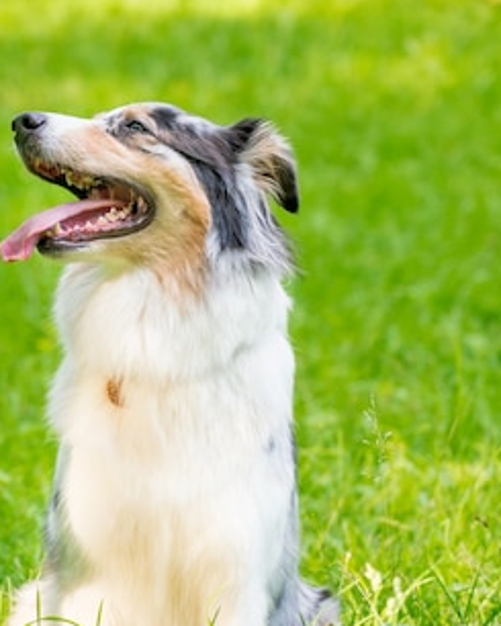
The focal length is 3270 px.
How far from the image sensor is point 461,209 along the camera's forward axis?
14.2 metres

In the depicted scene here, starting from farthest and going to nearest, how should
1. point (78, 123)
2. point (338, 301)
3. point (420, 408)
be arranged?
point (338, 301)
point (420, 408)
point (78, 123)

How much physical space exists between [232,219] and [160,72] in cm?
1130

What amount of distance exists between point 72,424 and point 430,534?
1.61m

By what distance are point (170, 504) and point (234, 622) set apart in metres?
0.26

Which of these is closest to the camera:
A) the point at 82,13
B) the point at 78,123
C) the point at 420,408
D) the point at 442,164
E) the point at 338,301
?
the point at 78,123

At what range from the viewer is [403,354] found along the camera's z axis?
11.3 m

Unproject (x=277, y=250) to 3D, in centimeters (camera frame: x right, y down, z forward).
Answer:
(5, -12, 651)

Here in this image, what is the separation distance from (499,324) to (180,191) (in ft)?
19.0

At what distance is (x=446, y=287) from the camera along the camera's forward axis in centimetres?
1247

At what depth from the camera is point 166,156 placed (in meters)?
6.36

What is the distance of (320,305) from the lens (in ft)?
40.0

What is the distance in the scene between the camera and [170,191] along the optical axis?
6276 mm

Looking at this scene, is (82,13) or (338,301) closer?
(338,301)

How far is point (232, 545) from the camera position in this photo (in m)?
6.14

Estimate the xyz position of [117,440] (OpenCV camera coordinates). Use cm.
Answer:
(-26, 25, 629)

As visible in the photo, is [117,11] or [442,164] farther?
[117,11]

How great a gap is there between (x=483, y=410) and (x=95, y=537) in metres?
3.75

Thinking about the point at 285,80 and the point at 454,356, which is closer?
the point at 454,356

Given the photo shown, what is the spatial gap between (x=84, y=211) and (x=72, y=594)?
2.47ft

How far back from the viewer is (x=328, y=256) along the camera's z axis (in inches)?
518

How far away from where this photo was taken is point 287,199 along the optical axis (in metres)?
6.77

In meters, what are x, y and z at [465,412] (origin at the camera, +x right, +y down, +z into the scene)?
(0.63, 0.29, 9.54)
